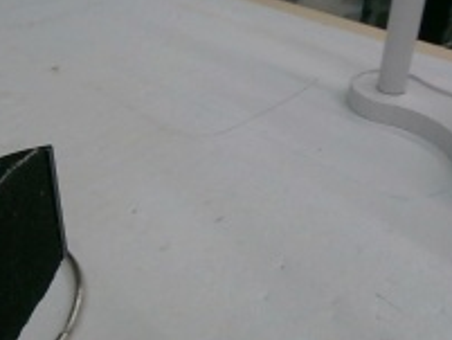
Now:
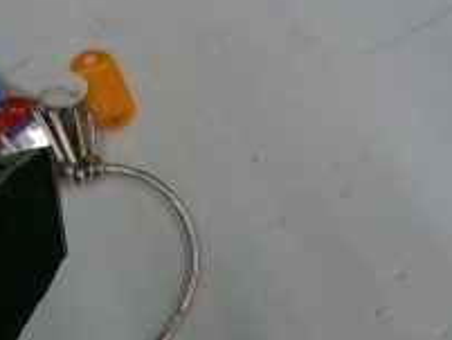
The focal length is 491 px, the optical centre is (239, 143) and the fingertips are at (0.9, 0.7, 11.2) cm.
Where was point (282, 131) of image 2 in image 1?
[157, 189]
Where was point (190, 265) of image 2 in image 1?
[75, 294]
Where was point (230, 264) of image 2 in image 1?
[117, 287]
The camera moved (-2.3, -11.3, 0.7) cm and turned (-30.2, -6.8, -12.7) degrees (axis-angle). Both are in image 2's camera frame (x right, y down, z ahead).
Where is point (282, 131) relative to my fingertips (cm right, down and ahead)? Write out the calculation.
Match in image 1: (157, 189)
Lens distortion: small
With the camera's turn undone = (157, 189) rotated by (30.2, 6.8, 12.7) degrees = (234, -96)
Parallax in y = -96 − 131 = -227 px
Pixels from centre = -96 − 143 = -239 px
Depth = (focal length × move down − pixels from centre × move ahead) ÷ parallax = (491 × (-11.3) − (-239) × 0.7) ÷ (-227) = (-5548.3 − (-167.3)) ÷ (-227) = -5381 ÷ (-227) = 23.7 cm
Right of the camera = (x − centre x) × depth ÷ focal length = (282 − 239) × 23.7 ÷ 491 = 2.1 cm
Down from the camera = (y − centre y) × depth ÷ focal length = (131 − 143) × 23.7 ÷ 491 = -0.6 cm
From the fingertips = (right, down, depth) − fingertips = (2.1, -0.6, 23.7) − (0.9, 0.7, 11.2) = (1.2, -1.3, 12.5) cm
Would the fingertips close on that exact spot? no
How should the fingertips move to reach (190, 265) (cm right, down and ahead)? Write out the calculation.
Match in image 1: (75, 294)
Lens distortion: small
With the camera's turn undone = (75, 294) rotated by (30.2, 6.8, 12.7) degrees = (139, -2)
Parallax in y = -2 − 265 = -267 px
Pixels from centre = -2 − 143 = -145 px
Depth = (focal length × move down − pixels from centre × move ahead) ÷ parallax = (491 × (-11.3) − (-145) × 0.7) ÷ (-267) = (-5548.3 − (-101.5)) ÷ (-267) = -5446.8 ÷ (-267) = 20.4 cm
Right of the camera = (x − centre x) × depth ÷ focal length = (190 − 239) × 20.4 ÷ 491 = -2.0 cm
Down from the camera = (y − centre y) × depth ÷ focal length = (265 − 143) × 20.4 ÷ 491 = 5.1 cm
From the fingertips = (right, down, depth) − fingertips = (-2.0, 5.1, 20.4) − (0.9, 0.7, 11.2) = (-2.9, 4.4, 9.2) cm
Would the fingertips close on that exact spot? no
